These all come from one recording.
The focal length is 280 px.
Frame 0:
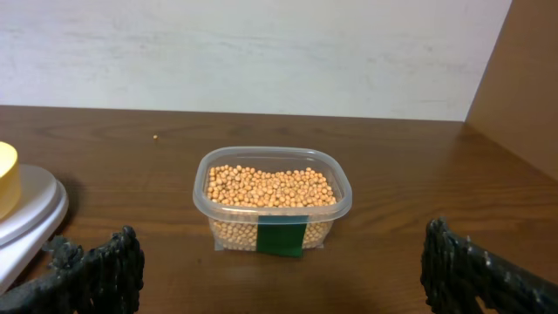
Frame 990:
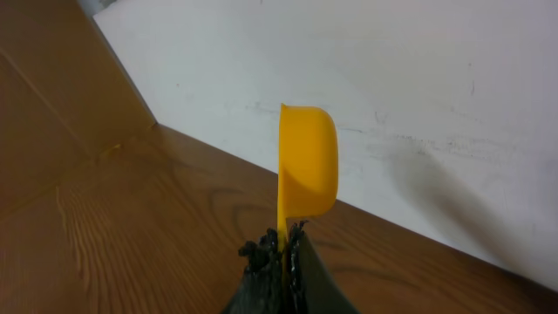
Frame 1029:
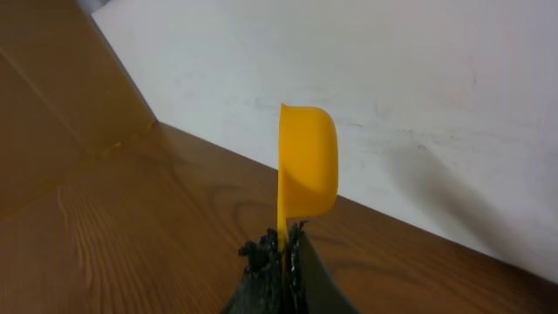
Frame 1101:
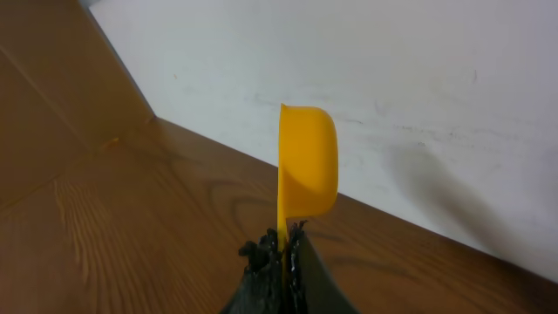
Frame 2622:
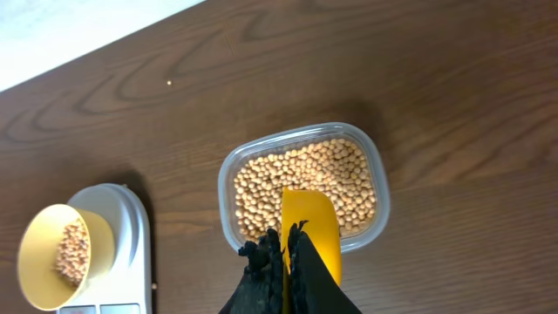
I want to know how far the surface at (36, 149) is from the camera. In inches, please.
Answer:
20.0
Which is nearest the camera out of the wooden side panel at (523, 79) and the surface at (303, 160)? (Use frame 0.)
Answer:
surface at (303, 160)
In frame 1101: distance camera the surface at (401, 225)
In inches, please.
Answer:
14.0
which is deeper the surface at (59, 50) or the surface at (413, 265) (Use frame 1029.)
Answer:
surface at (59, 50)
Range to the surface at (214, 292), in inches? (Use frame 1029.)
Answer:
14.5
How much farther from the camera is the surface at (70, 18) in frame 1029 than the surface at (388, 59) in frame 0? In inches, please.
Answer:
6.2
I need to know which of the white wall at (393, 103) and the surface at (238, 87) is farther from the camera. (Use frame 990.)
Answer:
surface at (238, 87)
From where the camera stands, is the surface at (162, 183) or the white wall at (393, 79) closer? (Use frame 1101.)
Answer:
white wall at (393, 79)
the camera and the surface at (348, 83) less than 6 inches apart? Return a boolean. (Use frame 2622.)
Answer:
False
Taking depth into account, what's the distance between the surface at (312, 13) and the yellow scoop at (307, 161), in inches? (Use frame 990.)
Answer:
8.9
